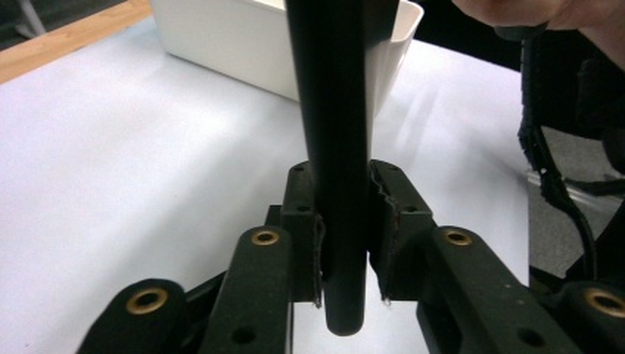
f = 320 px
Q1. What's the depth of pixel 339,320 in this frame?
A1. The scene depth at pixel 339,320 is 10.3 cm.

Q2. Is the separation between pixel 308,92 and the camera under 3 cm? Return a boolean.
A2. false

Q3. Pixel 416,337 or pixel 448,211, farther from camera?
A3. Of the two, pixel 416,337 and pixel 448,211, the farther is pixel 448,211.

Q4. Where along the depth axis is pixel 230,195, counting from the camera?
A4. Pixel 230,195 appears at a camera distance of 25.4 cm.

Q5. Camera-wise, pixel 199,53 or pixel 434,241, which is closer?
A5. Between pixel 199,53 and pixel 434,241, the lens is nearest to pixel 434,241.

